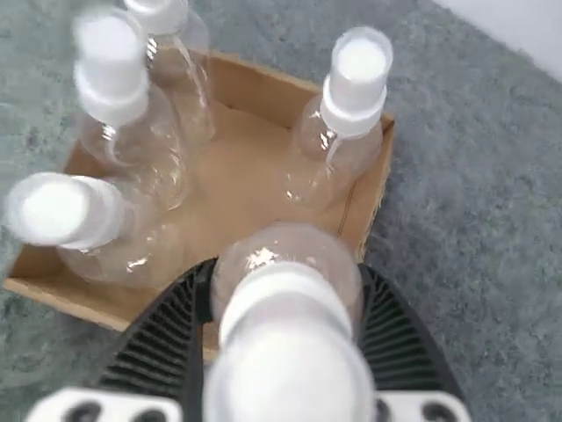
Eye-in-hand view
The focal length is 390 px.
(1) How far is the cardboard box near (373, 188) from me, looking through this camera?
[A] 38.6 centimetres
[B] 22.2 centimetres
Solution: B
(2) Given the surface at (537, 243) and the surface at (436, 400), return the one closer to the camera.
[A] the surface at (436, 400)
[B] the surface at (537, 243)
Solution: A
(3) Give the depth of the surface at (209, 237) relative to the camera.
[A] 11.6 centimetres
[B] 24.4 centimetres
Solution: B
